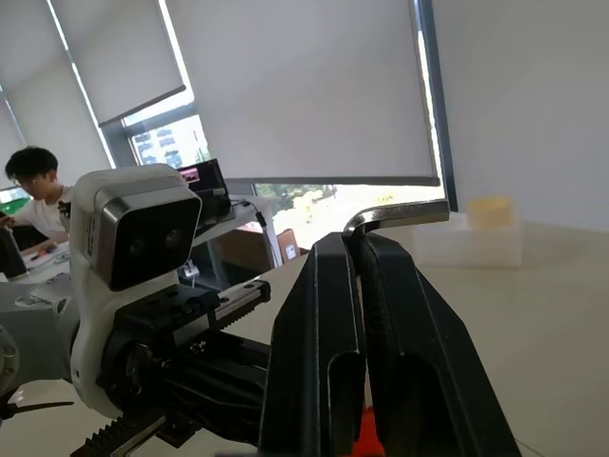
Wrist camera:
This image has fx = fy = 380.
* **the point at <363, 384> vs the point at <138, 362> nearer:** The point at <363, 384>
* **dist the point at <143, 420> to the point at <363, 384>:** 5 inches
* **closer: the point at <131, 189> or the point at <190, 232>:** The point at <131, 189>
* **depth at the point at <143, 420>:** 6 inches
* **the point at <78, 342> camera depth:** 6 inches
* **measured depth of the point at <237, 365>:** 6 inches
